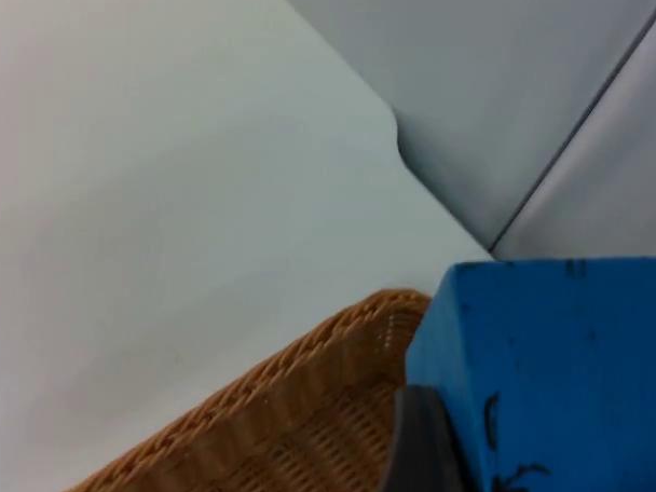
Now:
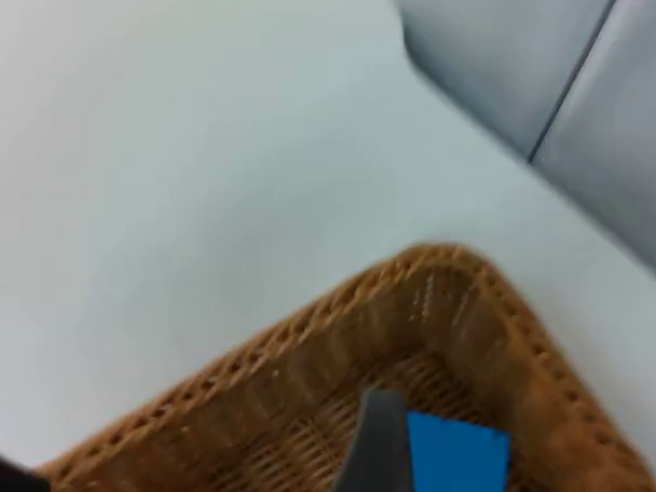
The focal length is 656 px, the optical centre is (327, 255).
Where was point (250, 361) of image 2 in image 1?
[246, 393]
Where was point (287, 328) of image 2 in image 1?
[276, 363]
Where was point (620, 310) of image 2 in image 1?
hidden
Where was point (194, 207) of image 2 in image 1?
[204, 251]
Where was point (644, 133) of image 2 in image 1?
[588, 240]
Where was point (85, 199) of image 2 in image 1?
[108, 231]
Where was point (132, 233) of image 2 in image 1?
[146, 266]
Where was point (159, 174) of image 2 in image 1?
[176, 217]
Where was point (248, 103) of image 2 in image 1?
[261, 167]
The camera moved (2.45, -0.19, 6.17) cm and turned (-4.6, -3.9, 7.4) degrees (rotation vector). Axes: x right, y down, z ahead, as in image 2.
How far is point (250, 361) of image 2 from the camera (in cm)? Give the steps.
Match in image 1: (246, 393)
Lens distortion: small
Without the rotation = (246, 393) rotated by (4.6, 3.9, -7.4) degrees = (306, 345)
Disparity in x = 306 - 250 = 56 px
Pixels from centre = 306 - 327 = -21 px
Depth = (focal length * move right - pixels from centre * move ahead) / disparity = (656 * 2.45 - (-21) * 6.17) / 56 = (1607.2 - (-129.57)) / 56 = 1736.77 / 56 = 31.0 cm
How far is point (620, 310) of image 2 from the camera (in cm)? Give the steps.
Match in image 1: hidden, so can't triangulate
Depth ~ 38.0 cm
